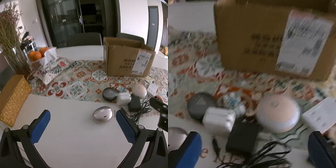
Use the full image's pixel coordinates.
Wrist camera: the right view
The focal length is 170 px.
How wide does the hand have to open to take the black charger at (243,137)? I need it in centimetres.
4.1 cm.

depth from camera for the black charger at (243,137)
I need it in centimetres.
23.5 cm.

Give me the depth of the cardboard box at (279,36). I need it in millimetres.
281 mm.

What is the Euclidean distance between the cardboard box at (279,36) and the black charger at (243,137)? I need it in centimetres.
18.0 cm.

